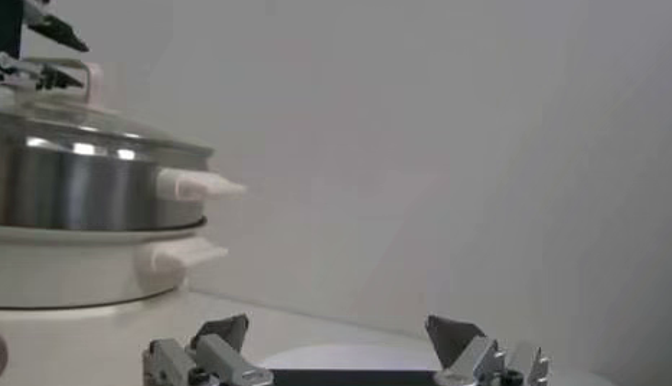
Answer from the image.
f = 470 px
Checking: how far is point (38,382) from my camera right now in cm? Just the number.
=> 32.4
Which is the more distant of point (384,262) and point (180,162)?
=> point (384,262)
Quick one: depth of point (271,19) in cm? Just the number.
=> 69.7
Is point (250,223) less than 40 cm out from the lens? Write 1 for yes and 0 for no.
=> 0
